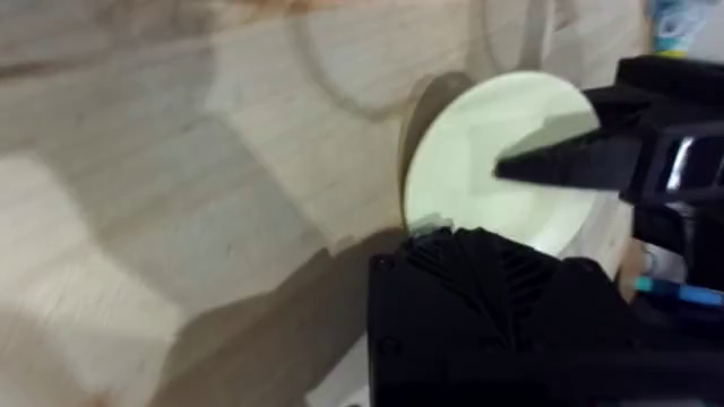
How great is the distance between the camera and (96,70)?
0.097 metres

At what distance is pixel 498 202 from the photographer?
21.8cm

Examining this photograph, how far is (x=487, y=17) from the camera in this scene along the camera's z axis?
0.783ft

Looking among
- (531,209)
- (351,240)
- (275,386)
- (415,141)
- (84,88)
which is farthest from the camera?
(531,209)

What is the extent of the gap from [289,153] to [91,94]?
6.0 cm

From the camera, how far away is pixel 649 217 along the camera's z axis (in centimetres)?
106.6

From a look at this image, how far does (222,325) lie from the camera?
0.431 ft

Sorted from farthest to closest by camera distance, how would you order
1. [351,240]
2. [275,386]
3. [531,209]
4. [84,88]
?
[531,209] > [351,240] > [275,386] > [84,88]

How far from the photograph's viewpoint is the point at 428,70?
0.200m

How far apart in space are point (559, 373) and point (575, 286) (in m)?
0.056

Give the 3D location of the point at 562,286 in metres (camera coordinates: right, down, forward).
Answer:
(0.076, 0.029, 0.153)

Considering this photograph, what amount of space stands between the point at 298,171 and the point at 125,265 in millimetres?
62

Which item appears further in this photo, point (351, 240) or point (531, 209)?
point (531, 209)

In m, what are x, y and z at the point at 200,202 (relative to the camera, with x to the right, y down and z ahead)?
(-0.046, -0.001, 0.120)

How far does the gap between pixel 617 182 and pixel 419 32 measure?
11.2 cm

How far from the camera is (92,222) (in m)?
0.100

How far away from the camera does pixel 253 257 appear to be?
5.39 inches

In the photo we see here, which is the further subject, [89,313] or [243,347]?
[243,347]

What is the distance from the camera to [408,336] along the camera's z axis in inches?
5.09

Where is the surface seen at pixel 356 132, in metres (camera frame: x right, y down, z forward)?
(-0.001, -0.030, 0.167)

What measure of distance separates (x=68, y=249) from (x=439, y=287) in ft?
0.374

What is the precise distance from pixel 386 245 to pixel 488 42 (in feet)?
0.465

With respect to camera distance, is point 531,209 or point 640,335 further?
point 531,209
